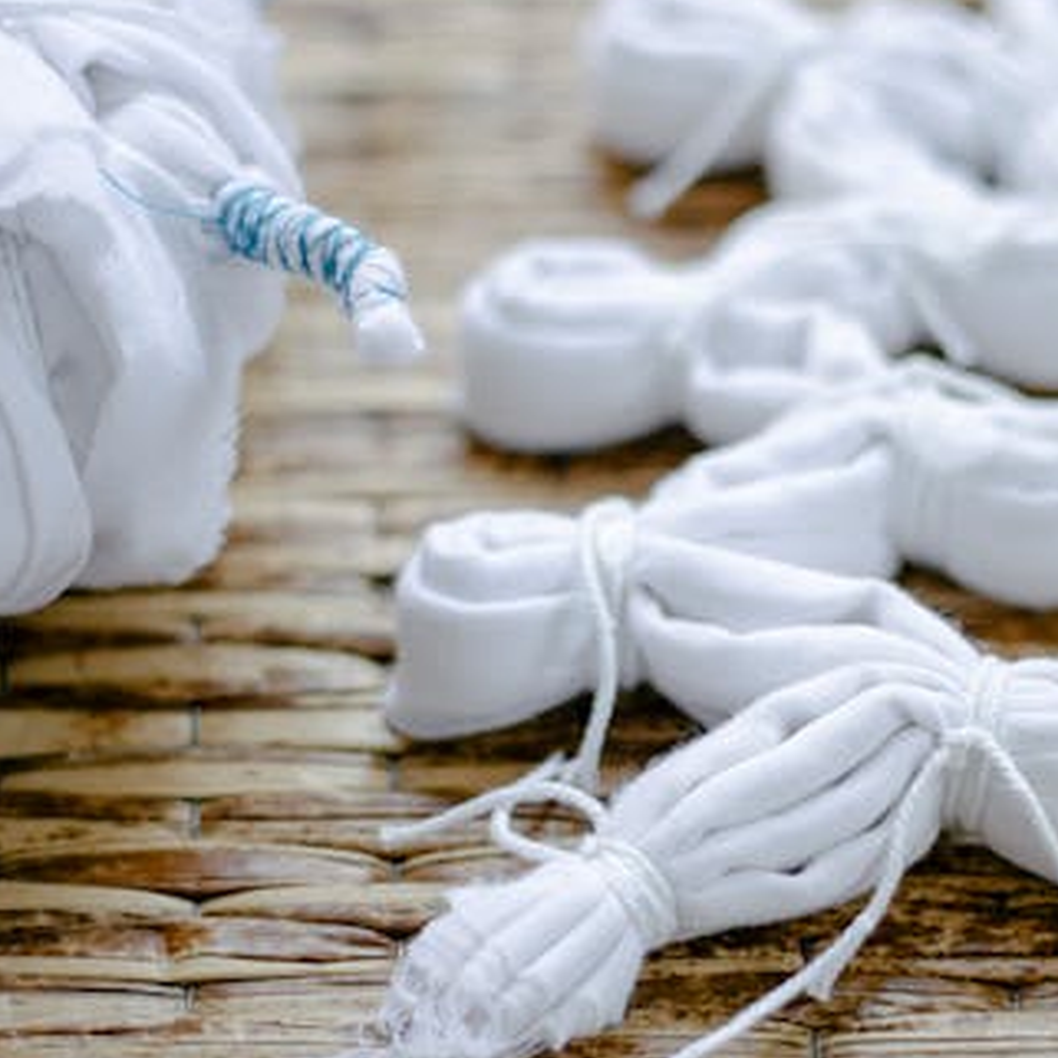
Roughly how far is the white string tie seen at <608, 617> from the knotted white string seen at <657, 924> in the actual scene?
roughly 5.7 centimetres
